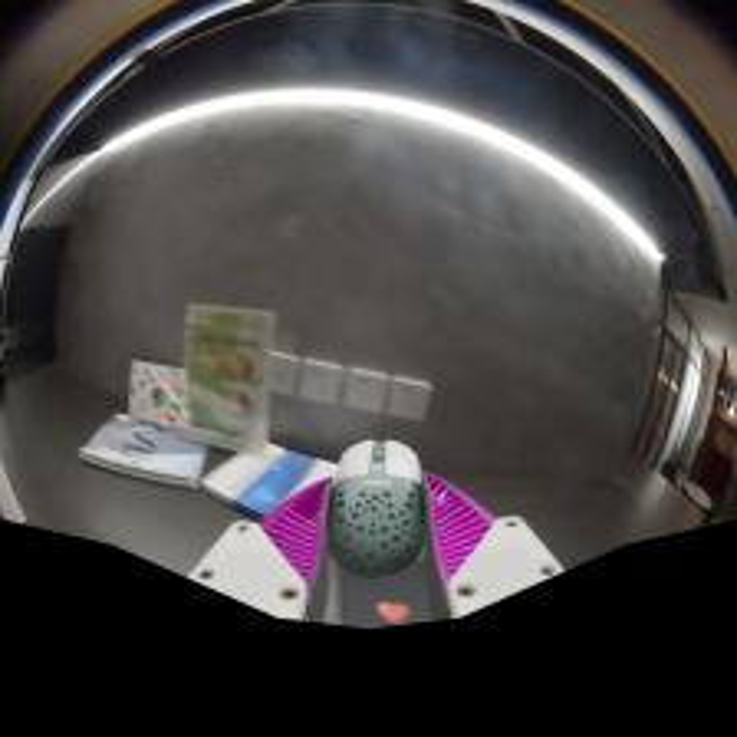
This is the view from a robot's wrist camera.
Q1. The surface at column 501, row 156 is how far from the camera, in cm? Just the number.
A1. 54.4

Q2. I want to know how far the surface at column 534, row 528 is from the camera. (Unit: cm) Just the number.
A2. 50.4

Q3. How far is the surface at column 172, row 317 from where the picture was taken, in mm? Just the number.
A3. 588

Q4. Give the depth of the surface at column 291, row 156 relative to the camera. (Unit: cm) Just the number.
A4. 52.8

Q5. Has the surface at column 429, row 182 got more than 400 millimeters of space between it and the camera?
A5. Yep

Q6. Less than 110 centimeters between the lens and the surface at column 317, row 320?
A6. Yep

